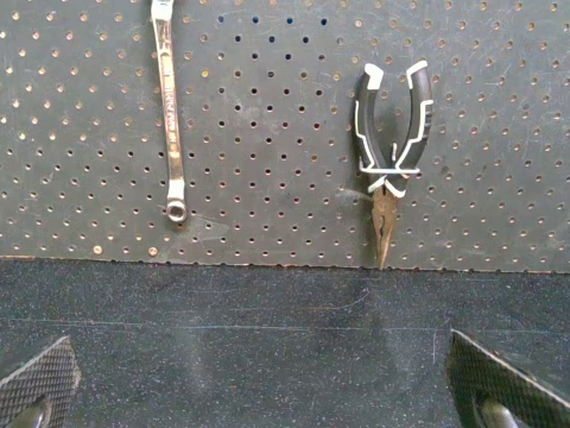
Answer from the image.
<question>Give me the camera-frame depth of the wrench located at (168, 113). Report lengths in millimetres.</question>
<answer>About 303 millimetres.</answer>
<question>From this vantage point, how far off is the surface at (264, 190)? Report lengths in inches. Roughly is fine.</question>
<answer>About 13 inches.</answer>
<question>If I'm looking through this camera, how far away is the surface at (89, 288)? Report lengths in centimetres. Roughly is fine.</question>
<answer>About 32 centimetres.</answer>
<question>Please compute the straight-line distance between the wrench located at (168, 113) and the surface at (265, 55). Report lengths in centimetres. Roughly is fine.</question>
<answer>About 9 centimetres.</answer>
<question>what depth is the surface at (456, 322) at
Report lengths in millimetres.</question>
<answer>About 319 millimetres.</answer>
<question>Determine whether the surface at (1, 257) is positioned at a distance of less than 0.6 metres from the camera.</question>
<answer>Yes.</answer>
